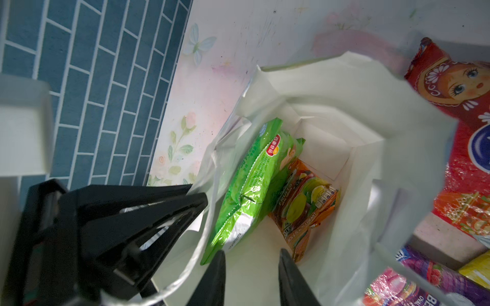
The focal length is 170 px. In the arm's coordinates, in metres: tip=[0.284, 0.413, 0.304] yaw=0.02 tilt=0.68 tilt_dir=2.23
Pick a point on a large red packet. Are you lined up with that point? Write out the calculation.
Large red packet: at (451, 83)
Going straight down, the gripper lands at: (303, 200)
Gap right in the picture: about 0.183 m
Gap up in the picture: about 0.150 m
Picture right, in the arm's axes = (cos(yaw), sin(yaw)) = (cos(0.02), sin(0.02)) = (1.000, 0.020)
Picture up, in the arm's axes = (-sin(yaw), cos(yaw)) = (-0.020, 1.000)
Move = gap right * picture right + gap up * picture up = 0.183 * (1.000, 0.020) + 0.150 * (-0.020, 1.000) = (0.180, 0.154) m
Goal = tip + move = (0.284, 0.413) + (0.180, 0.154) = (0.464, 0.567) m
Length of the move = sqrt(0.180^2 + 0.154^2) = 0.237 m
Lined up (within 0.02 m)? 0.237 >= 0.02, so no
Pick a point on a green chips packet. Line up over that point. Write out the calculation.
Green chips packet: at (249, 202)
Going straight down, the gripper lands at: (303, 200)
Gap right in the picture: about -0.046 m
Gap up in the picture: about 0.010 m
Picture right, in the arm's axes = (cos(yaw), sin(yaw)) = (cos(0.02), sin(0.02)) = (1.000, 0.020)
Picture up, in the arm's axes = (-sin(yaw), cos(yaw)) = (-0.020, 1.000)
Move = gap right * picture right + gap up * picture up = -0.046 * (1.000, 0.020) + 0.010 * (-0.020, 1.000) = (-0.046, 0.009) m
Goal = tip + move = (0.284, 0.413) + (-0.046, 0.009) = (0.238, 0.422) m
Length of the move = sqrt((-0.046)^2 + 0.009^2) = 0.047 m
Lined up to begin with (within 0.02 m)? 0.047 >= 0.02, so no
